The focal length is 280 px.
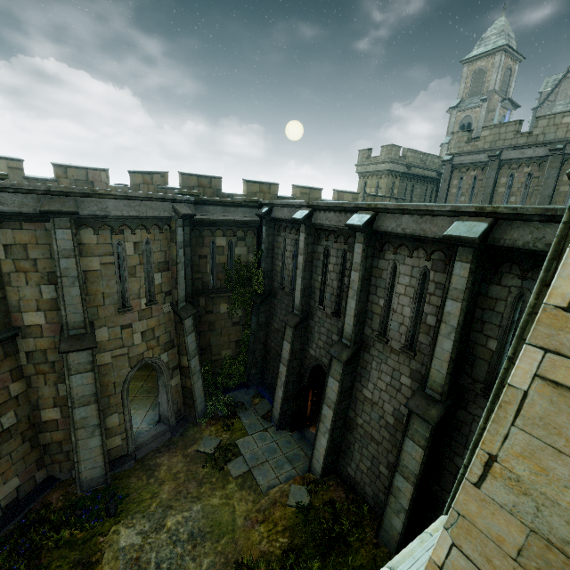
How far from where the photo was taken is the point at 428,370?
743 cm

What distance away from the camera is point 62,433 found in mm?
10195

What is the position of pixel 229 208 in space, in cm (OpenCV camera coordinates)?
(-274, -374, 1401)

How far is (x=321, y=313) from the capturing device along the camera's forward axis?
39.1 ft

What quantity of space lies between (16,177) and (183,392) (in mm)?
13368

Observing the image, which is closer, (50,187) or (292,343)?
(50,187)

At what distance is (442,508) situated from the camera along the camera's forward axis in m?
7.70

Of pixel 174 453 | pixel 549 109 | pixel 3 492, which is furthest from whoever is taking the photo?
pixel 549 109

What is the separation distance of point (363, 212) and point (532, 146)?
16364mm

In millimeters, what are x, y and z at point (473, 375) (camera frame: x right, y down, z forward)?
(4601, 2208, 6961)

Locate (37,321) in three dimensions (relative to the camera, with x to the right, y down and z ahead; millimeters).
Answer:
(-8055, 1176, 9289)

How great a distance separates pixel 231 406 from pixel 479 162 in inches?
898

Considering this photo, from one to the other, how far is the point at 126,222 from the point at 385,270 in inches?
350

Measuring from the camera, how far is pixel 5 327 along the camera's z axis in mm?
8969

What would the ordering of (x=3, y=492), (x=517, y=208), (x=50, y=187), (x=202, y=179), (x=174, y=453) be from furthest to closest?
(x=202, y=179) > (x=174, y=453) > (x=3, y=492) > (x=50, y=187) > (x=517, y=208)

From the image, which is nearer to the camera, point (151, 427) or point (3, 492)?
point (3, 492)

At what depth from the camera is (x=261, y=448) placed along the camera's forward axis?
1237 cm

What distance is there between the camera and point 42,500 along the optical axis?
9.77 meters

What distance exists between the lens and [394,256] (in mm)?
8609

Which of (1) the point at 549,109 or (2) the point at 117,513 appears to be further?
(1) the point at 549,109

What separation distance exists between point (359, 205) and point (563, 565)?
8.39 m

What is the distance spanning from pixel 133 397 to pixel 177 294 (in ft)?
23.6

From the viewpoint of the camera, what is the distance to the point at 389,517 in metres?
8.17
